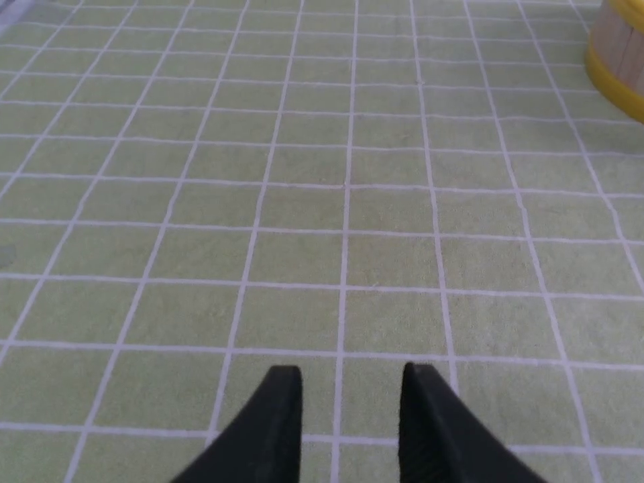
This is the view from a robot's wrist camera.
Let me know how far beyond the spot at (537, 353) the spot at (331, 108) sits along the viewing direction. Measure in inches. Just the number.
6.0
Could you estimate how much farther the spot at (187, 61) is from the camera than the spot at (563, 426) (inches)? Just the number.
9.0
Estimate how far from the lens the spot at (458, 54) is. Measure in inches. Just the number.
18.7
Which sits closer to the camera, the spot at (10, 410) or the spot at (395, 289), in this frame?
spot at (10, 410)
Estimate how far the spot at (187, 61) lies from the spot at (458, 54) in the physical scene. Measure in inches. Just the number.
8.2
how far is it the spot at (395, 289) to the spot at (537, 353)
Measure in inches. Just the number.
2.7
